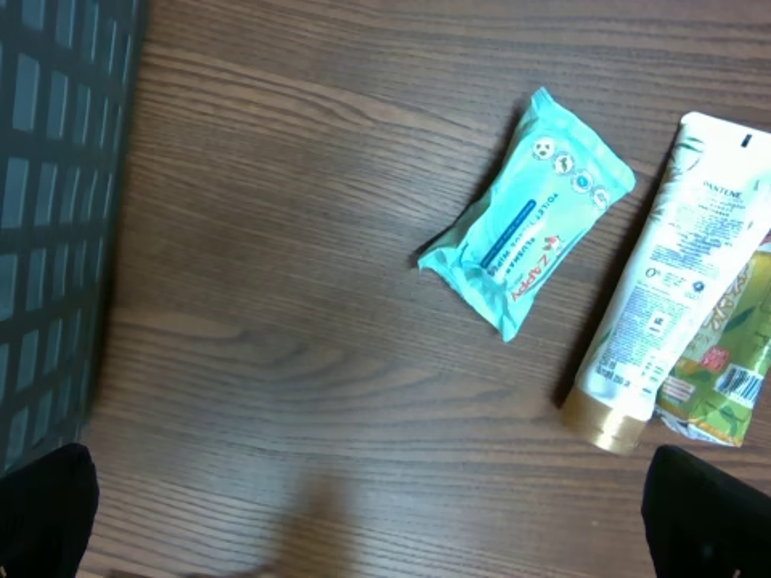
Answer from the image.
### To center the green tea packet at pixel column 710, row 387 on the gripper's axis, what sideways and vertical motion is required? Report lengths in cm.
20.4 to the right and 11.2 down

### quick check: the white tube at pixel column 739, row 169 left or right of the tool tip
right

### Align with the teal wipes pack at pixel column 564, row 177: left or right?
right

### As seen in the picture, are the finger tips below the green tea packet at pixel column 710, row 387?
yes

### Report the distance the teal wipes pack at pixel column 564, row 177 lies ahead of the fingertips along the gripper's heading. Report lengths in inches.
9.1

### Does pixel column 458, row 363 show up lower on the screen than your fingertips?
no

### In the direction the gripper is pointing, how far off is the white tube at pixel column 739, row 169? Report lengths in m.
0.238

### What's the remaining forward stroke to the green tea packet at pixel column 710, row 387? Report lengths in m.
0.177

